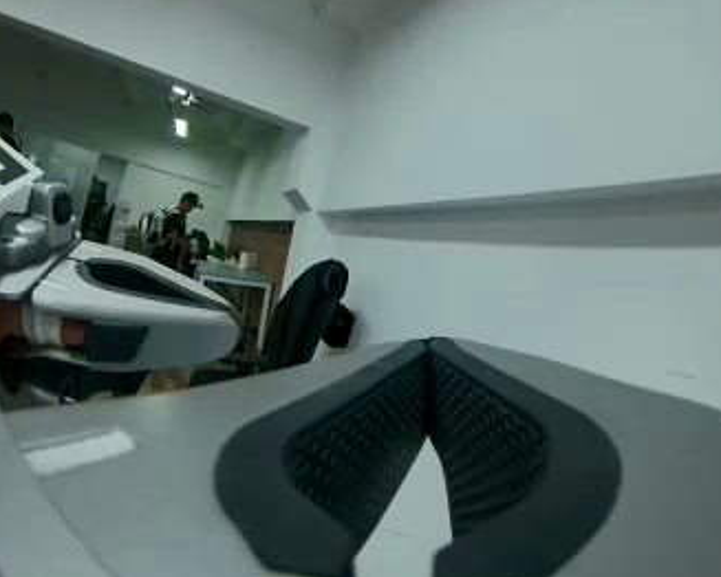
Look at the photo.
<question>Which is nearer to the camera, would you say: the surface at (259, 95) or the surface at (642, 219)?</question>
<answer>The surface at (642, 219)</answer>
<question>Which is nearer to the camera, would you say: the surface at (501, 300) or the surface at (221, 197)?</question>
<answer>The surface at (501, 300)</answer>
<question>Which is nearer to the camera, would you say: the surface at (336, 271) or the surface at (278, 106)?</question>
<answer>The surface at (336, 271)</answer>
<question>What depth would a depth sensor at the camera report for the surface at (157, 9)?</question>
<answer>185 cm</answer>
